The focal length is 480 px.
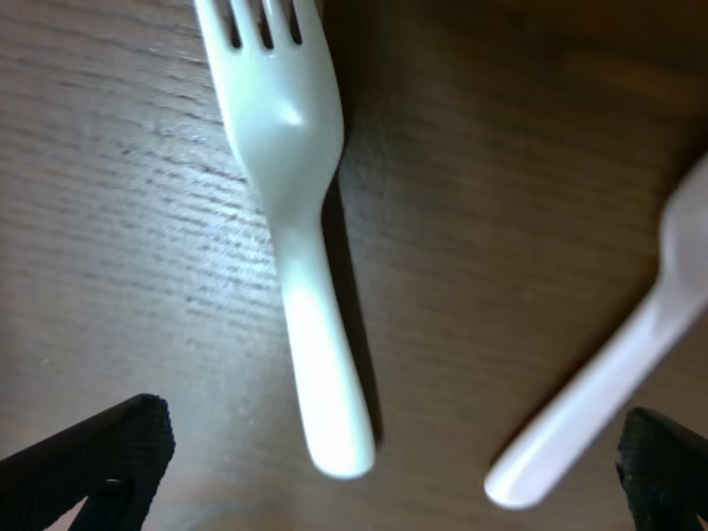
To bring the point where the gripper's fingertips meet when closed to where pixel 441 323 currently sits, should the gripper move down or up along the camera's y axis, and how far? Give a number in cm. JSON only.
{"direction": "up", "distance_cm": 1.8}

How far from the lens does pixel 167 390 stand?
15.9 centimetres

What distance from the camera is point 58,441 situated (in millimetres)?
73

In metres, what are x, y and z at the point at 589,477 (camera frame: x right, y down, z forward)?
(0.083, 0.075, 0.163)

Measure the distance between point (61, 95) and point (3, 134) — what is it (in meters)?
0.020

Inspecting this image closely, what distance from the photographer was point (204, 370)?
152mm

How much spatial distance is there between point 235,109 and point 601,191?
83mm

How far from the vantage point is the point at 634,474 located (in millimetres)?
86

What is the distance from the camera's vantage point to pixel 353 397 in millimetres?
147

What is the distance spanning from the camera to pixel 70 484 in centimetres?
7.1

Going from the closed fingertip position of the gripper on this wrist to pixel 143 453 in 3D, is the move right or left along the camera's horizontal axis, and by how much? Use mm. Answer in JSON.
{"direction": "left", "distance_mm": 45}

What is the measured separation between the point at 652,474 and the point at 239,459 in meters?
0.138

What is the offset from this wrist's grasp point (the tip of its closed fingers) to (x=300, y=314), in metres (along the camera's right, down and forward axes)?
(-0.021, -0.021, 0.036)

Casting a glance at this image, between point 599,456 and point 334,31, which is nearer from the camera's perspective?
point 334,31

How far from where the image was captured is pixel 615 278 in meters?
0.118

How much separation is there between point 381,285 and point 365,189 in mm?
28

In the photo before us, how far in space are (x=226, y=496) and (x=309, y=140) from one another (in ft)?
0.493

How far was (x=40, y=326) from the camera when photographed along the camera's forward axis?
0.490 feet

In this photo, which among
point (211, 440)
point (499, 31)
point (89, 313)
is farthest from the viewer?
point (211, 440)

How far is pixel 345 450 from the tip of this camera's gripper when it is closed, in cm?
7.1

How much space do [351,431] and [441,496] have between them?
5.2 cm

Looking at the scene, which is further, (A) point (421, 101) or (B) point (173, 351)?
(B) point (173, 351)

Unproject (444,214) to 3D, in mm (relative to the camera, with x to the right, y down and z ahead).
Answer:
(22, -12, 114)

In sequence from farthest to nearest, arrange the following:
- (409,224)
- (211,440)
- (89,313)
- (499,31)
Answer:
(211,440) > (89,313) > (409,224) > (499,31)

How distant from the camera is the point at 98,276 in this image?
136 millimetres

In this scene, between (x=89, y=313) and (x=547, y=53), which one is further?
(x=89, y=313)

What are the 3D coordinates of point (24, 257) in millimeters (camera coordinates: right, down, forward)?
(-89, -2, 135)
